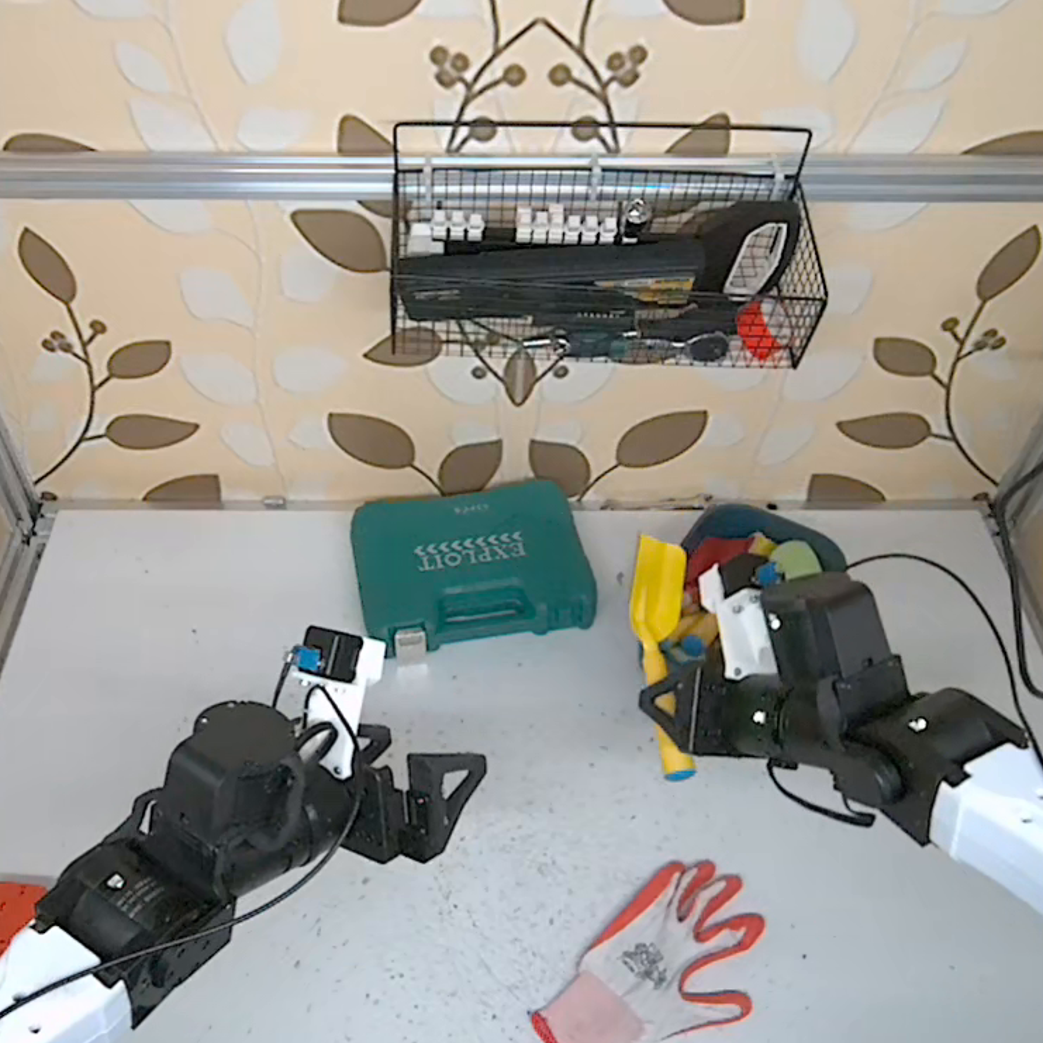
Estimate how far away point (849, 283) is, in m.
1.028
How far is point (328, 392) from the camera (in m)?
1.135
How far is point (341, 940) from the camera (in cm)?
90.4
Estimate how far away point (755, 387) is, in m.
1.141
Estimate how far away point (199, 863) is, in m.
0.567
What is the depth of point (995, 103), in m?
0.892
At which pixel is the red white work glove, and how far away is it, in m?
(628, 981), 0.866 m
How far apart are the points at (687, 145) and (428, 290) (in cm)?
28.7
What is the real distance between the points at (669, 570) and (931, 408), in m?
0.486
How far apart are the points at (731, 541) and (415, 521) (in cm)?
34.6
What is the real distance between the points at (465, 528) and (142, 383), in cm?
38.8
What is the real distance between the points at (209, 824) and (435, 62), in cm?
67.3
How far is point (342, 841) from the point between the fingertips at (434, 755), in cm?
11.3
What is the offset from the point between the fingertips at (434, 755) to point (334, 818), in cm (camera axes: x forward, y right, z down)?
-10.1, -6.1, 2.5
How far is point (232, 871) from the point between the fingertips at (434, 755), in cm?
19.7
